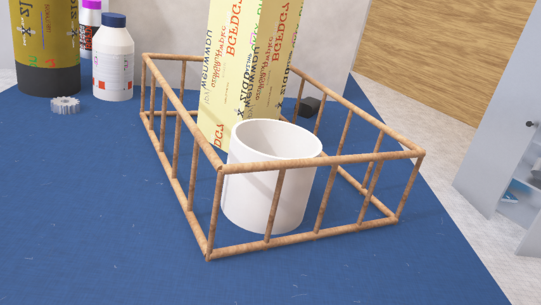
As the crow flies, the gear @ x=65, y=105 to the bottle @ x=89, y=25 is twenty-four centimetres.
Between the mug @ x=258, y=188 and the gear @ x=65, y=105, the one lying at greater depth is the gear.
The distance between the lens and the bottle @ x=89, y=25 is sixty-five centimetres.
The direct distance between point x=78, y=32 and the mug @ x=258, y=188 works out to thirty-six centimetres.
The z-distance from the camera to point x=535, y=98 is one hundred eighty-one centimetres.
A string stretched from point x=213, y=98 to point x=291, y=89 would measure twenty-six centimetres.
The range from the camera to point x=213, y=98 is forty-five centimetres.
